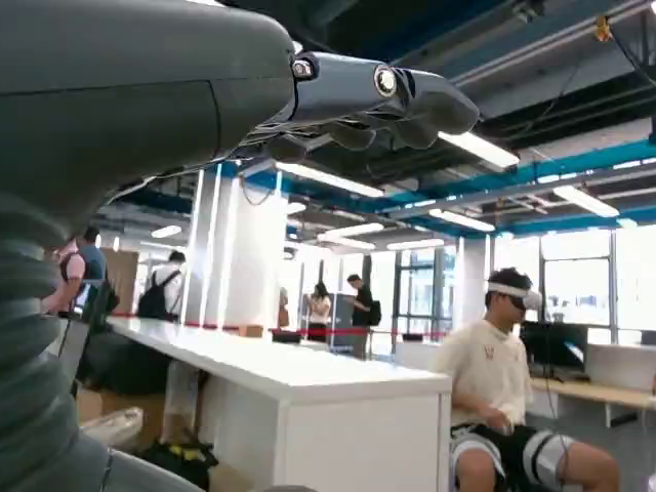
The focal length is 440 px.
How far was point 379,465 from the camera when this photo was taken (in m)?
0.415

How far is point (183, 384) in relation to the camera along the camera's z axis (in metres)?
0.917

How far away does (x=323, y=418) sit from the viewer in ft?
1.274

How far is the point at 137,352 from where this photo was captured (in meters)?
0.930

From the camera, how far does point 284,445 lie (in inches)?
14.57

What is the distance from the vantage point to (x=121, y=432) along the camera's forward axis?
56.5 centimetres
